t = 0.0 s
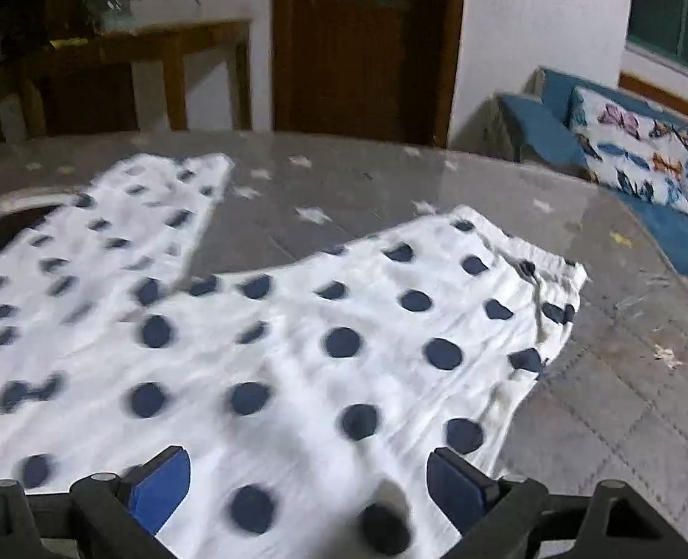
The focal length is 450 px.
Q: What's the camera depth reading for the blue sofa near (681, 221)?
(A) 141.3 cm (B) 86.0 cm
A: A
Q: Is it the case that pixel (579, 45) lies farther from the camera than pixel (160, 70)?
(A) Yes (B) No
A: B
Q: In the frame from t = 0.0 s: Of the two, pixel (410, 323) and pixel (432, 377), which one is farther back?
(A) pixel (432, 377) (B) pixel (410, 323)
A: B
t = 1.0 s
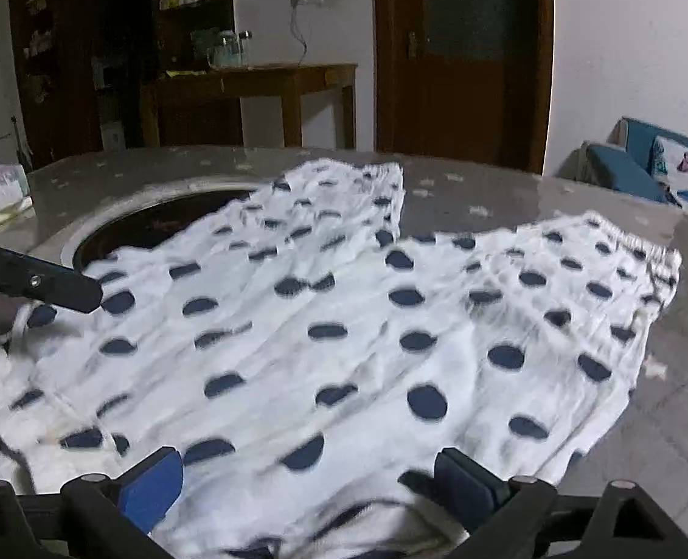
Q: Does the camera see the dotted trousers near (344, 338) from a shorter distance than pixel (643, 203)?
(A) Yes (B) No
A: A
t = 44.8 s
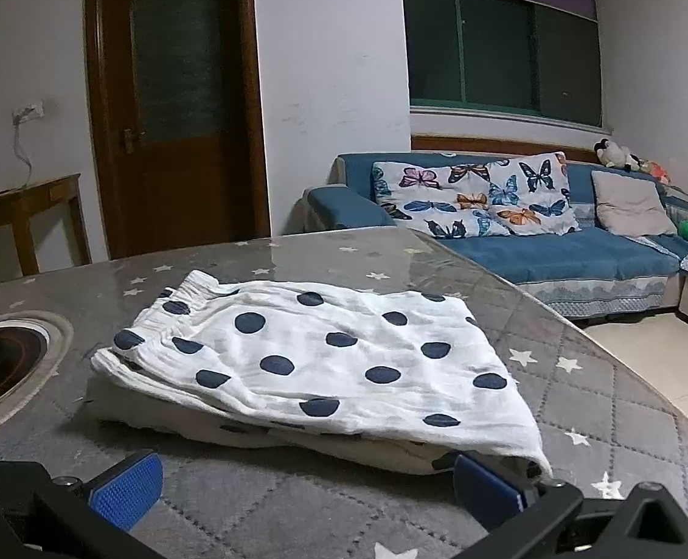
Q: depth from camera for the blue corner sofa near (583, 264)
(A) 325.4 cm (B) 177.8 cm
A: B
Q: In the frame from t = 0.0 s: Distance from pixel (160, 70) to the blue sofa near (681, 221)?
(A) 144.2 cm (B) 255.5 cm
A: B
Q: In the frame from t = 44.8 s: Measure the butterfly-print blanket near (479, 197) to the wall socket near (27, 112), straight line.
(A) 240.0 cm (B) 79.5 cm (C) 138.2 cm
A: A
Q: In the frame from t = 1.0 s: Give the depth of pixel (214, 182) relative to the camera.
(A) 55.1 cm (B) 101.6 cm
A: A
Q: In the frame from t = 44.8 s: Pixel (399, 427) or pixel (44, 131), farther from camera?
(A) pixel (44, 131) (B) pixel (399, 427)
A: A
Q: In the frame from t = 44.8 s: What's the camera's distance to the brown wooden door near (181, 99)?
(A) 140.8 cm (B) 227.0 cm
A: B
